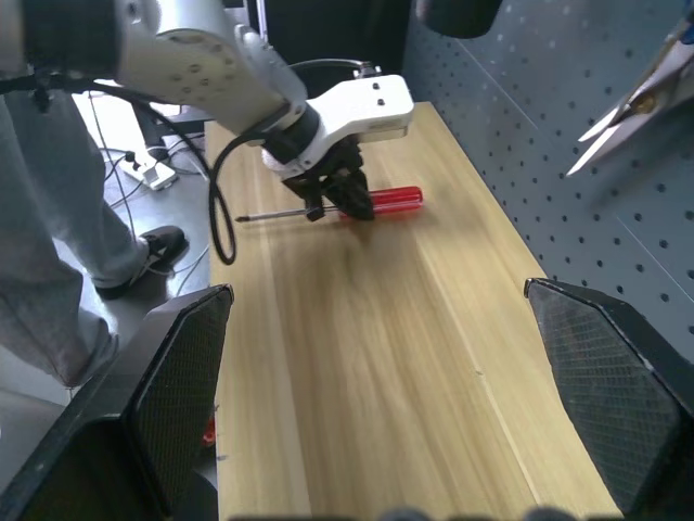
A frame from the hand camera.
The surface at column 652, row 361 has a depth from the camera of 6.4 cm.
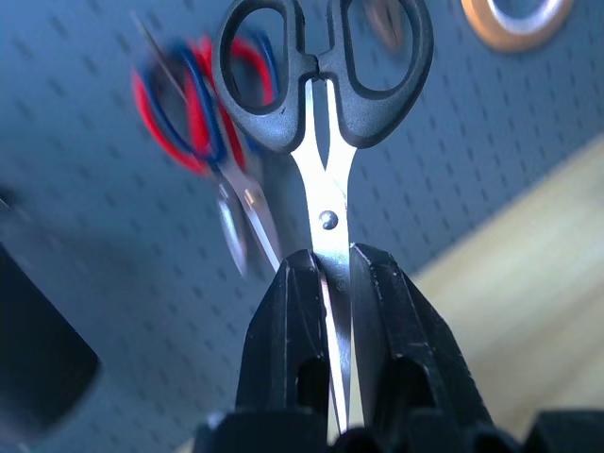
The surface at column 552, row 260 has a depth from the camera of 30.2 cm.
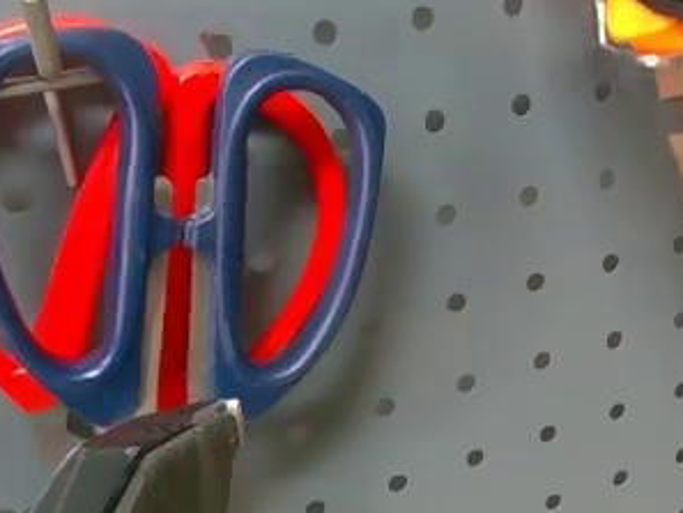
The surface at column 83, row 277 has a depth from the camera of 19.6 cm.
